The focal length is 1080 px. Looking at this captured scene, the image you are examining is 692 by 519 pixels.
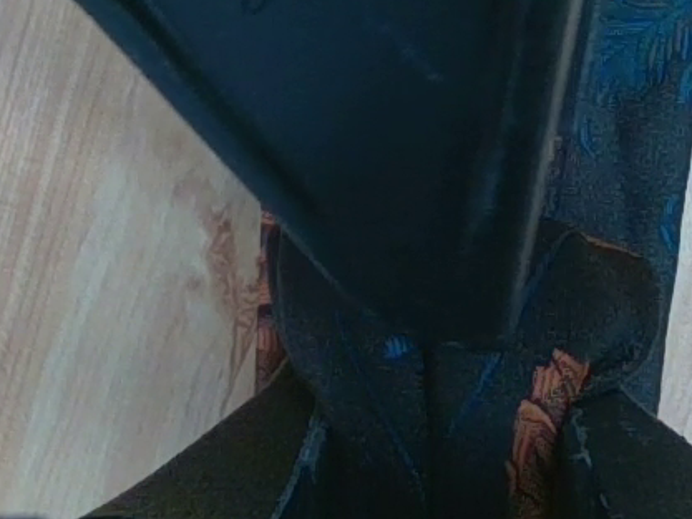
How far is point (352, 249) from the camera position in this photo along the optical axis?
8.9 centimetres

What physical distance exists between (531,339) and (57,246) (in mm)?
83

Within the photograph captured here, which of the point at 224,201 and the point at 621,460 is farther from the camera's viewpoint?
the point at 224,201

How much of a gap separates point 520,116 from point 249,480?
0.037 m

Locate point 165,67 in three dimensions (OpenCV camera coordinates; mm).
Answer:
(-14, -15, 83)

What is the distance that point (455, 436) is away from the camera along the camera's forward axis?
0.356 feet

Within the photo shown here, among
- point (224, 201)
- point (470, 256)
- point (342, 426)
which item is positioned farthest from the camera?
point (224, 201)

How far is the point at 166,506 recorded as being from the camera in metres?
0.084

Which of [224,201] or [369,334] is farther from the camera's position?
[224,201]

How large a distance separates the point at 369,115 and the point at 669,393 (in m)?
0.093

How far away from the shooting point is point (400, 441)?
109mm

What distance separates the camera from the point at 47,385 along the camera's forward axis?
167 mm

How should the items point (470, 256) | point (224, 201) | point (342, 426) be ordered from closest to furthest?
1. point (470, 256)
2. point (342, 426)
3. point (224, 201)

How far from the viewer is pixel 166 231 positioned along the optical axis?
164 millimetres

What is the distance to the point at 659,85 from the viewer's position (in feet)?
0.476

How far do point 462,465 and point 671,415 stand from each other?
2.33 inches

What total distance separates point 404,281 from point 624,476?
2.4 centimetres

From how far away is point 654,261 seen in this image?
14.9cm

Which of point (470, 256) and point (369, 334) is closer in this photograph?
point (470, 256)

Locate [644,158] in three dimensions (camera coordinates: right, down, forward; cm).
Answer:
(4.2, -1.4, 14.7)

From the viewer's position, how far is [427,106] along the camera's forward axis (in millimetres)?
80

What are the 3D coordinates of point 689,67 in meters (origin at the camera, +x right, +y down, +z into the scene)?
(0.048, -0.027, 0.147)
